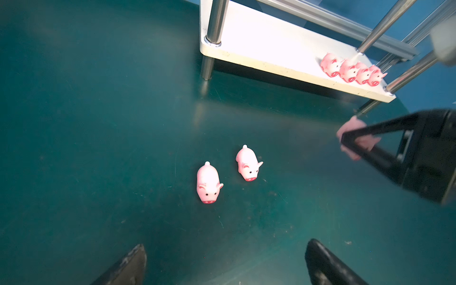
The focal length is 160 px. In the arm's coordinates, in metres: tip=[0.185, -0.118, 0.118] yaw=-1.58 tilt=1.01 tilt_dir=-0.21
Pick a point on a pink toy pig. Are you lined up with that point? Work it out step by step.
Pink toy pig: pixel (249, 165)
Where the gripper would land if lowered straight down: (194, 251)
Offset right in the image ≈ 0.067 m
Offset up in the image ≈ 0.102 m
Image right, in the arm's axes = (cos(yaw), sin(yaw)) = (cos(-1.58), sin(-1.58)) = (-0.009, -1.000)
Image up, in the arm's axes = (-sin(yaw), cos(yaw)) = (1.000, -0.009)
Move = offset right × image right + offset up × image up = 0.067 × (-0.009, -1.000) + 0.102 × (1.000, -0.009) = (0.101, -0.068) m
New position = tip + move = (0.185, -0.118) + (0.101, -0.068) = (0.286, -0.186) m
Length of the move = √(0.101² + (-0.068)²) = 0.122 m
Lined up (within 0.02 m)? 0.122 ≥ 0.02, so no
